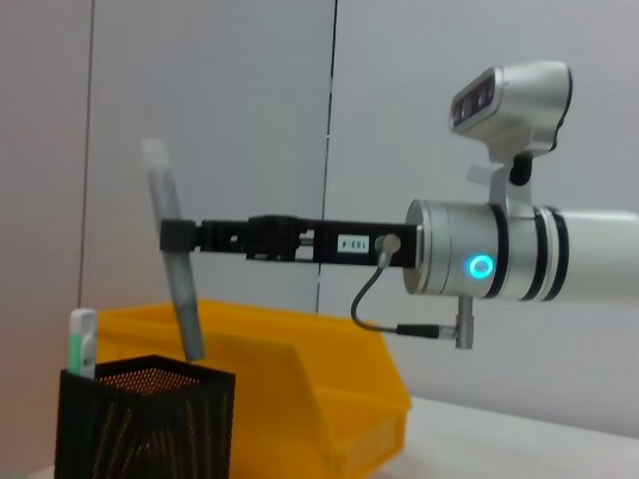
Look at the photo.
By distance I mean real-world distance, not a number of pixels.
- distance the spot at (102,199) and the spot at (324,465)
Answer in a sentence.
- From the spot at (102,199) to the spot at (324,465) it is 0.279m.
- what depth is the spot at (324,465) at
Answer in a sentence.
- From where the picture was taken, the spot at (324,465) is about 0.461m away.
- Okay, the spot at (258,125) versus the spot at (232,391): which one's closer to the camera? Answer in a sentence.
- Depth-wise, of the spot at (258,125) and the spot at (232,391), the nearer is the spot at (232,391).
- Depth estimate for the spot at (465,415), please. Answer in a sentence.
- Along the camera's viewing axis, the spot at (465,415) is 0.792m out.
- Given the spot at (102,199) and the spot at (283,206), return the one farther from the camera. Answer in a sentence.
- Ranking the spot at (102,199) and the spot at (283,206) by depth, the farther comes out as the spot at (283,206).
